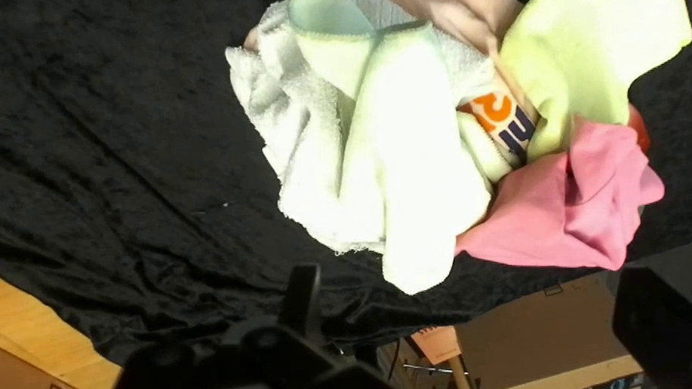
Input: please estimate depth for the surface at x=250, y=261
No need to be exact.
Output: 630mm
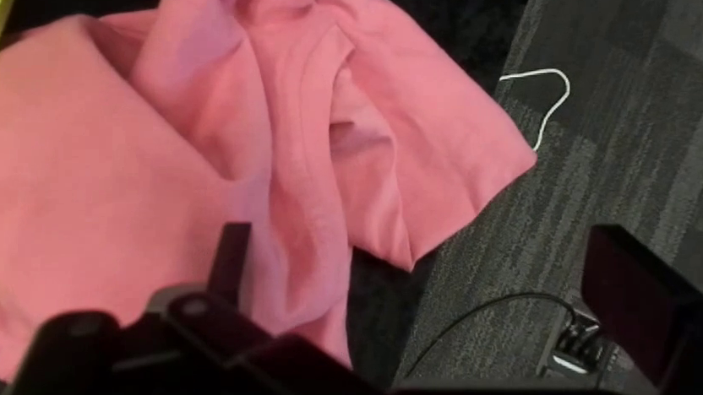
Input: please estimate depth for the surface at x=663, y=127
No need to be exact.
Output: 1419mm
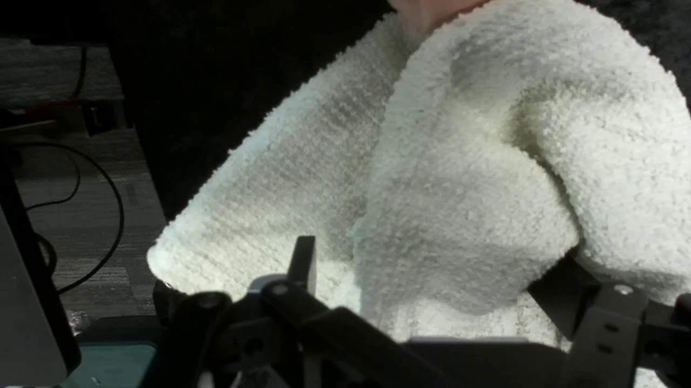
Input: please estimate depth for the surface at x=542, y=163
No need to be exact.
Output: 129mm
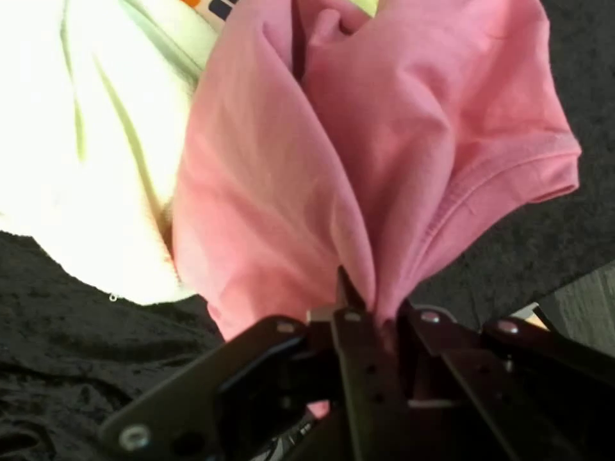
Input: please estimate depth for the surface at x=385, y=418
No need to be exact.
Output: 83mm
